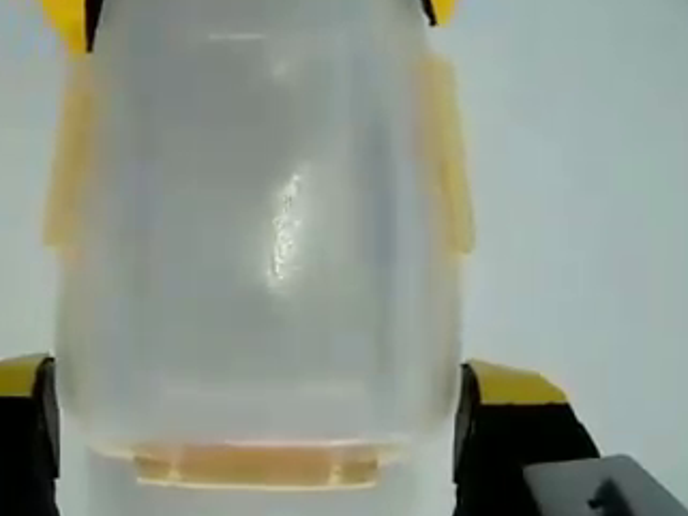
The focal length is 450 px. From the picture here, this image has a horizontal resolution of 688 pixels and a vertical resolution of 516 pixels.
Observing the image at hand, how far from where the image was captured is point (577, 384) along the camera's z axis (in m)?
0.20

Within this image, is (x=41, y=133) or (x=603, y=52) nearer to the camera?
(x=41, y=133)

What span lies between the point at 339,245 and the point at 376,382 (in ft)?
0.17

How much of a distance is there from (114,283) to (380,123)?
118mm

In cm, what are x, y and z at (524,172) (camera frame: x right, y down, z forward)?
(8.9, -3.7, 20.8)

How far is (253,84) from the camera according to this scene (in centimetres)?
16.4

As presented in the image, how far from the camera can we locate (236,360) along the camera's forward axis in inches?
6.15

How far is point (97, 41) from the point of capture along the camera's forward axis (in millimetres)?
135

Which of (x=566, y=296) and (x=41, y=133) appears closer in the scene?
(x=41, y=133)

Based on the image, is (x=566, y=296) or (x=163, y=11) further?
(x=566, y=296)

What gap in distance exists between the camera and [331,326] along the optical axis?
0.16 metres

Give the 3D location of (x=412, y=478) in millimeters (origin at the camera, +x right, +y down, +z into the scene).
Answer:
(33, 96, 180)

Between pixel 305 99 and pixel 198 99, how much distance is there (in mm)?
42

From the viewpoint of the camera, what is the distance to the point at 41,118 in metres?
0.17

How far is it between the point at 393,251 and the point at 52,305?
141mm

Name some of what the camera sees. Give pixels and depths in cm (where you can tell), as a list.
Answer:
- table (661, 118)
- container (258, 225): 16.3 cm

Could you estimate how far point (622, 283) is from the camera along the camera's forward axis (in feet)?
0.69

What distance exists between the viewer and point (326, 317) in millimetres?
163
